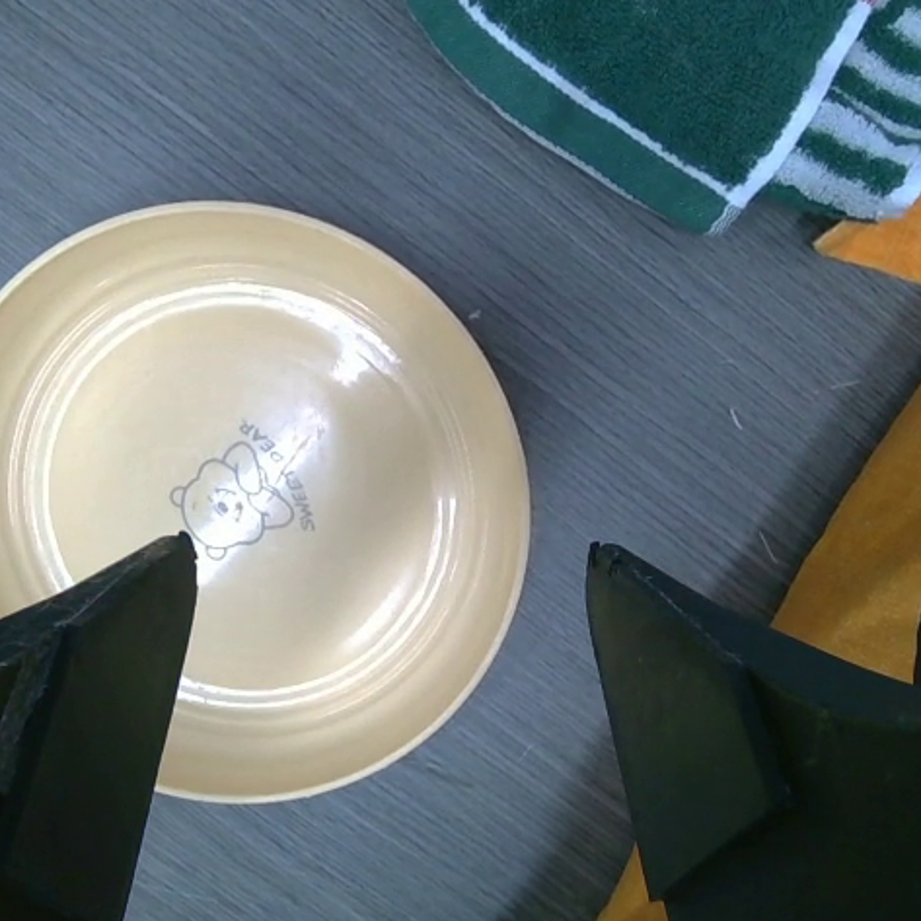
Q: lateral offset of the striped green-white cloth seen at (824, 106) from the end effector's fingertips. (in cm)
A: I'd say 12 cm right.
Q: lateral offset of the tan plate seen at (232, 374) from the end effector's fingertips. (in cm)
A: I'd say 6 cm left.
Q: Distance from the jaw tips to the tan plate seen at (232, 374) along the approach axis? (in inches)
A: Looks like 4 in.
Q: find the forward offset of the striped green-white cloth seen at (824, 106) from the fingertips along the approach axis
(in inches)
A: The striped green-white cloth seen at (824, 106): 5 in.
